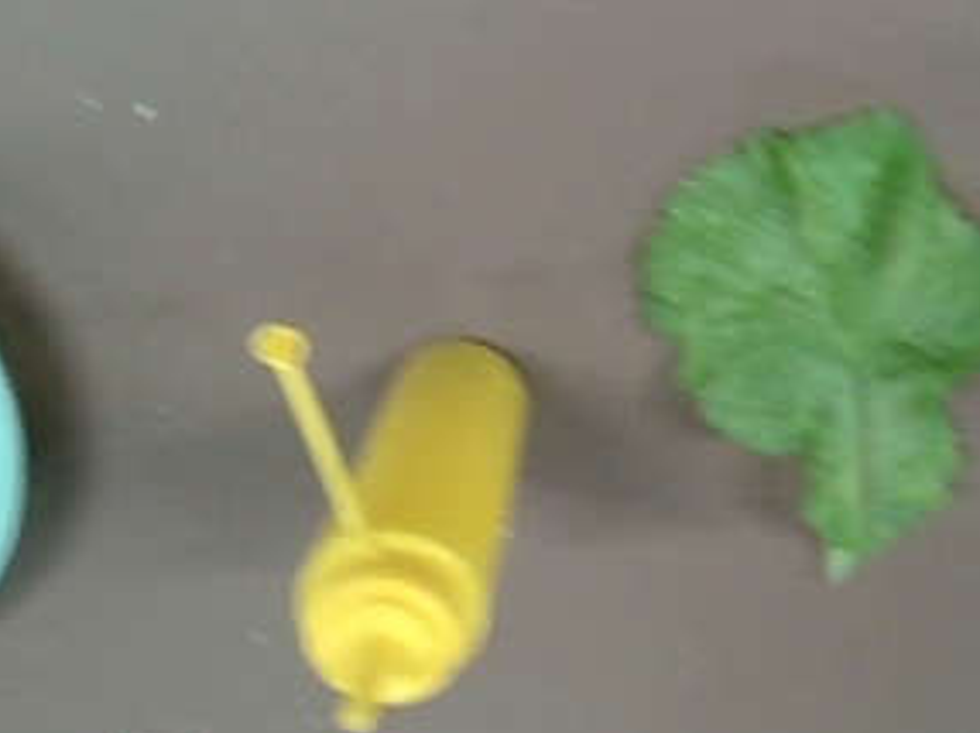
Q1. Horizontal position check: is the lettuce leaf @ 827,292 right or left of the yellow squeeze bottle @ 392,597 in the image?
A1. Right.

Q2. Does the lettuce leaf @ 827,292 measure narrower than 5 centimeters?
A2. No.

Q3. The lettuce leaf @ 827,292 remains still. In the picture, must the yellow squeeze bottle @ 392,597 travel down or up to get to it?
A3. Up.

